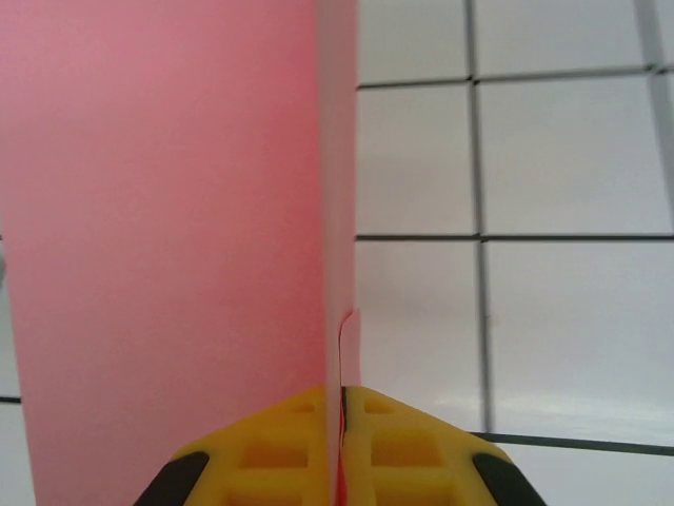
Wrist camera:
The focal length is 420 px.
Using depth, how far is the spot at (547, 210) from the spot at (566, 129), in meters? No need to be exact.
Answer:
About 0.05 meters
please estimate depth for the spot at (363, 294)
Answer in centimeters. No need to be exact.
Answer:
About 23 centimeters
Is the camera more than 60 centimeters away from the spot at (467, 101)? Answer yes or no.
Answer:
No
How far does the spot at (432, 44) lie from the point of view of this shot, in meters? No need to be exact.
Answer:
About 0.26 meters
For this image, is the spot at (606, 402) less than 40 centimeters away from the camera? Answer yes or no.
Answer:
Yes
